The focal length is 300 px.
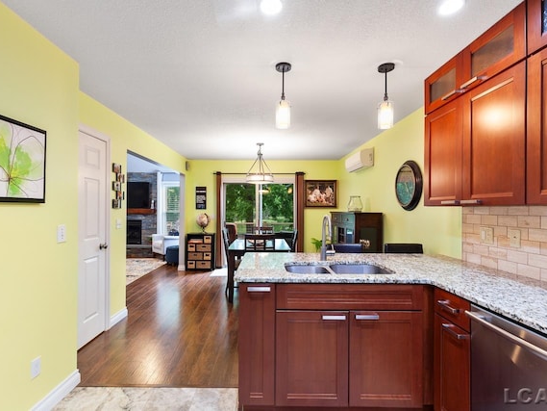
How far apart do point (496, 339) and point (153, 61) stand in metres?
2.54

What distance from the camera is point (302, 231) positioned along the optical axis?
20.9 feet

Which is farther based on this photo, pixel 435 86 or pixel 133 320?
pixel 133 320

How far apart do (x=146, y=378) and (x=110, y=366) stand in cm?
41

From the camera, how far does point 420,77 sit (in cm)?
242

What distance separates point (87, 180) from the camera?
279 cm

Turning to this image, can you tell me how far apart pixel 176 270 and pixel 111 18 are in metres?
5.19

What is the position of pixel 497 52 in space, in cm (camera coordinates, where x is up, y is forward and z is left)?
(85, 169, -124)

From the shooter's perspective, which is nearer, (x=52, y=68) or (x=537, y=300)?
(x=537, y=300)

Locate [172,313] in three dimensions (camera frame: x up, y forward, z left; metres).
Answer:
(-1.32, 3.61, 1.24)

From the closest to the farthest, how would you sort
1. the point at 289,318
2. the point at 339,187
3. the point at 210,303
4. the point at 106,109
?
the point at 289,318, the point at 106,109, the point at 210,303, the point at 339,187

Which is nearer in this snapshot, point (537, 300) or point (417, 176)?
point (537, 300)

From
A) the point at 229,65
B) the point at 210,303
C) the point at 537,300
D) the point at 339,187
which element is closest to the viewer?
the point at 537,300

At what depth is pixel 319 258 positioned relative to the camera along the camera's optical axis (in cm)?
250

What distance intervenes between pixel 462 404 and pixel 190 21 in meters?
2.47

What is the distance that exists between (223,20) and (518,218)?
2.18 m

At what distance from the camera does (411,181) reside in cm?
326

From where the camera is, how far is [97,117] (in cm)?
290

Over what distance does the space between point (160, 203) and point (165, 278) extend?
10.6 feet

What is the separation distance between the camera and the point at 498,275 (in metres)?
1.91

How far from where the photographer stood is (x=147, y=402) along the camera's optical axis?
1.95 m

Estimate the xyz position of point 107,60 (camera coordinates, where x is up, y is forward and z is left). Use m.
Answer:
(1.03, 2.08, 1.18)

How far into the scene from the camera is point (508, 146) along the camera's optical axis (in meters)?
1.60
